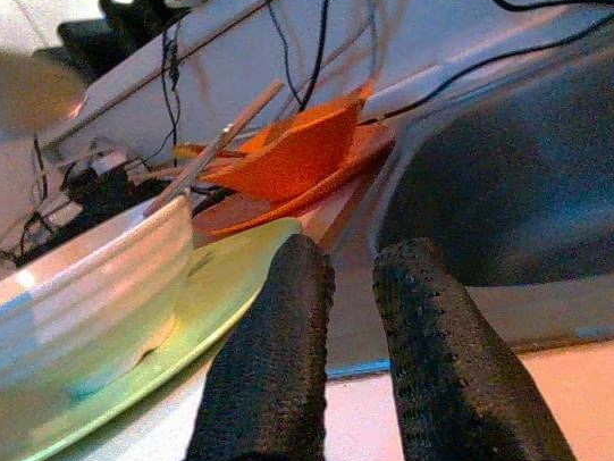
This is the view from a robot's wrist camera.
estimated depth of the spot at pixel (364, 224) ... 30.1 cm.
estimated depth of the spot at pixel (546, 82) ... 39.5 cm.
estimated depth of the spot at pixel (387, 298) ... 9.1 cm.
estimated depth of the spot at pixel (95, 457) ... 20.0 cm.
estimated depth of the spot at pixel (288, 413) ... 6.0 cm.
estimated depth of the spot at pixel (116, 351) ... 23.3 cm.
